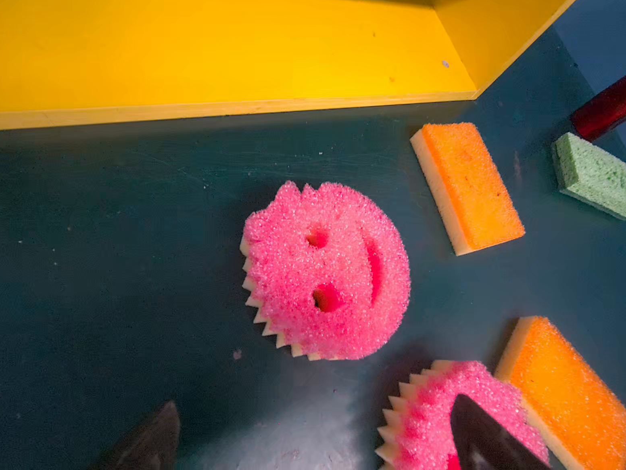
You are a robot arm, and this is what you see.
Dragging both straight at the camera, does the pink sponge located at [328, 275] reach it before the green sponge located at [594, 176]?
yes
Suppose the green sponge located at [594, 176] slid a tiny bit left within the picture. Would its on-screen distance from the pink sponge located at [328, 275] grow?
no
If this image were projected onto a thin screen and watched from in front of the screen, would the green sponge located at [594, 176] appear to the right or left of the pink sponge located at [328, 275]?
right
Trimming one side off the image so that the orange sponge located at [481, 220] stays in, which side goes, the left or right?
left
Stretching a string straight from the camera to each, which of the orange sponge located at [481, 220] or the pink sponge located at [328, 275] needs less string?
the pink sponge
